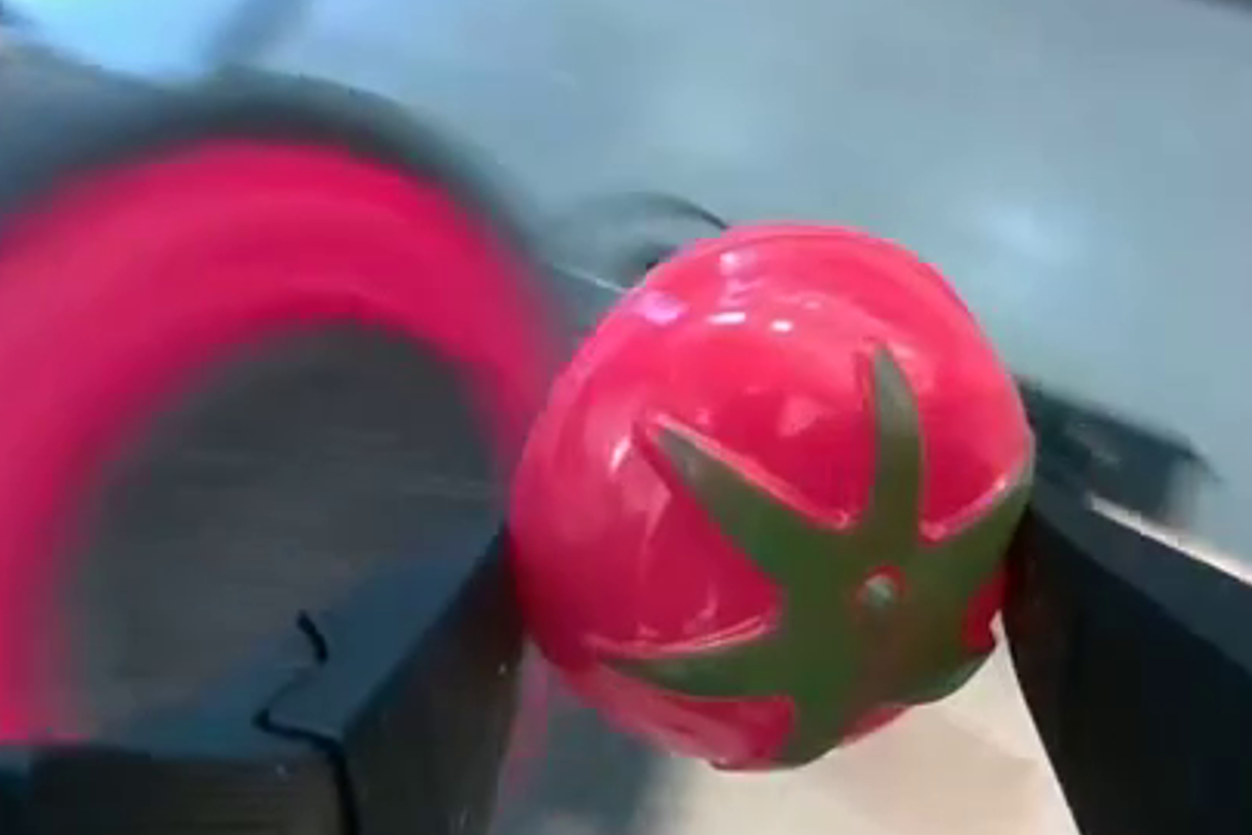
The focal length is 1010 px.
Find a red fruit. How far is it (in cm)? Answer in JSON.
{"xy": [768, 502], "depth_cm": 8.5}
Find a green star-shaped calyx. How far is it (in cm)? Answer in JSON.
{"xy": [857, 650], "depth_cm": 9.0}
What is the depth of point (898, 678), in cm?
9.3
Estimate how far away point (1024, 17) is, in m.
0.50
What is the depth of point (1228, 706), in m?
0.07
